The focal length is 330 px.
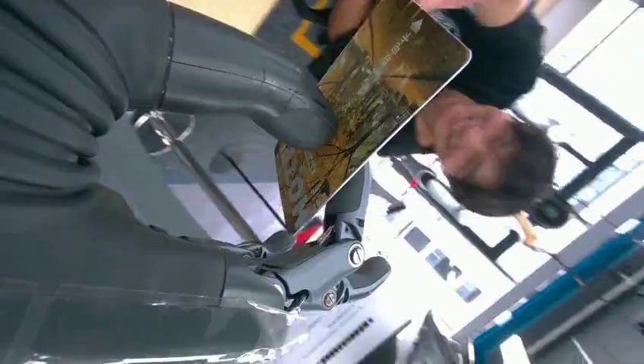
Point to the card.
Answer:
(365,99)

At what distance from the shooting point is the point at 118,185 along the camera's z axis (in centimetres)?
109.8

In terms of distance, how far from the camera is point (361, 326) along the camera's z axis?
4.954 m
